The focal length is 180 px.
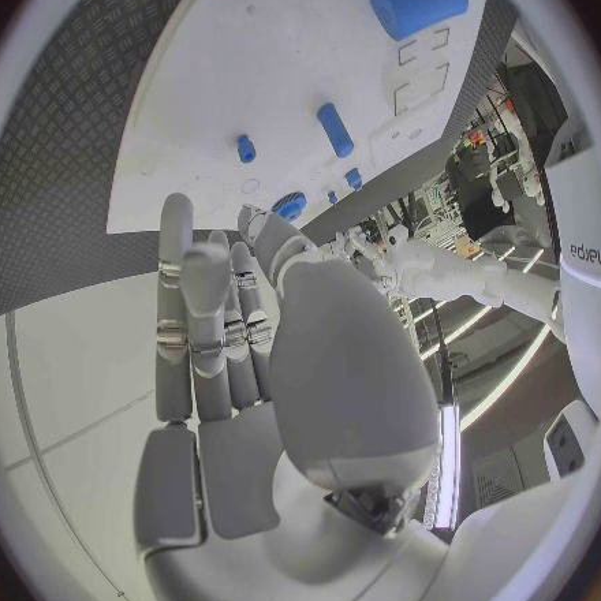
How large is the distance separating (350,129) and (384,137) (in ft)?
0.238

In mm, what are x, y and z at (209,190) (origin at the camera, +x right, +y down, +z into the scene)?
(-94, -91, 162)

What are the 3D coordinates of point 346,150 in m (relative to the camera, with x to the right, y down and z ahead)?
(0.037, -0.092, 0.122)

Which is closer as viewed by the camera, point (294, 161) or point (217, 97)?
point (217, 97)

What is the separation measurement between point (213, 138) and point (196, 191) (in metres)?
0.058

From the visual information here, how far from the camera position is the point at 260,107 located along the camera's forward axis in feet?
0.344

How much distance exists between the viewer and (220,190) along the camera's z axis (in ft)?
0.566

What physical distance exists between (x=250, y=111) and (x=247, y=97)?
11 mm

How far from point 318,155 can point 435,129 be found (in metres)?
0.220

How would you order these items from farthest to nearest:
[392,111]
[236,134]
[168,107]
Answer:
[392,111]
[236,134]
[168,107]

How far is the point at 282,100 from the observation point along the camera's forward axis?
4.21 inches

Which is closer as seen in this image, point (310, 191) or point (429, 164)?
point (310, 191)

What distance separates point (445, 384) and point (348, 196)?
690mm

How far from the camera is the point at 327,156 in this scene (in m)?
0.202

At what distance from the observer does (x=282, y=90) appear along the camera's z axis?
9.9 cm

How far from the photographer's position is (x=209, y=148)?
11.7cm

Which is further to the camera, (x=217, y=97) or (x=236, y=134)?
(x=236, y=134)

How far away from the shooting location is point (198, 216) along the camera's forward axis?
7.50 inches

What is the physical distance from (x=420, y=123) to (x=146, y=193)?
0.339m

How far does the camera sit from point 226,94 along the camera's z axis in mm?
84

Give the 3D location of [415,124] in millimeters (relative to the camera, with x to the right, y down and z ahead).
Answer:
(166, -195, 183)

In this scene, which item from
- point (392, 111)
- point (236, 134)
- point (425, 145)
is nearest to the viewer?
point (236, 134)

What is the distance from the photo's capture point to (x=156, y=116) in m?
0.068
